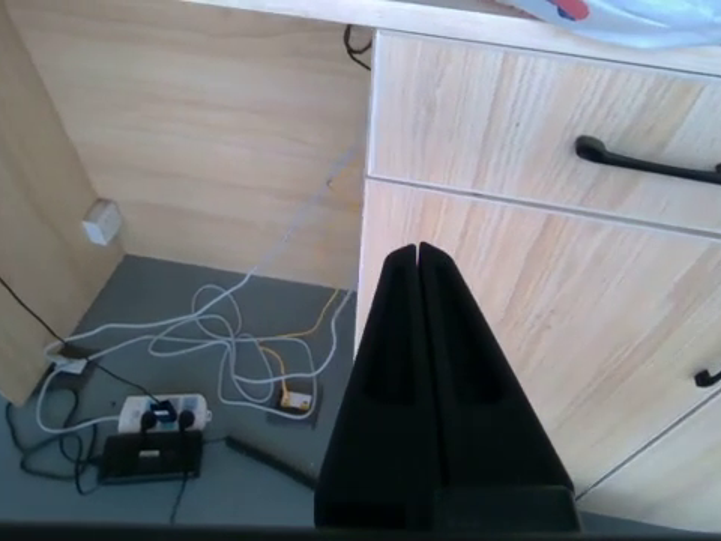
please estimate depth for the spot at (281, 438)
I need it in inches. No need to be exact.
43 in

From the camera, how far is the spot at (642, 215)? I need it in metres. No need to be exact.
0.39 m

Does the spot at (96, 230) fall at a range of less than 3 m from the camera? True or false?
True

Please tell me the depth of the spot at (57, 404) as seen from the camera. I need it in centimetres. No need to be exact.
112 cm

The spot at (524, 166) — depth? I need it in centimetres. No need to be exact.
38 cm

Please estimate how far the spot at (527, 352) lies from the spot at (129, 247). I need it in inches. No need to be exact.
45 in

